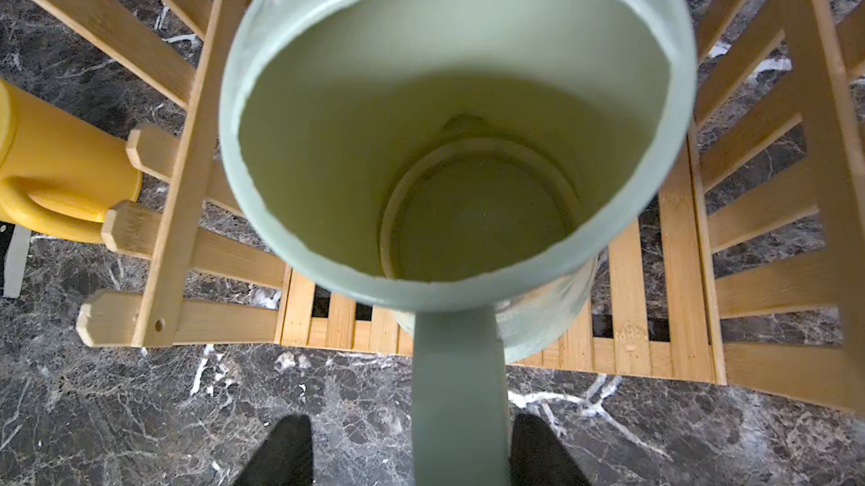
The yellow can lies ahead of the gripper tips, along the gripper axis, by 7.8 in.
The side-to-side move that centers the gripper on the yellow can is 10.6 in left.
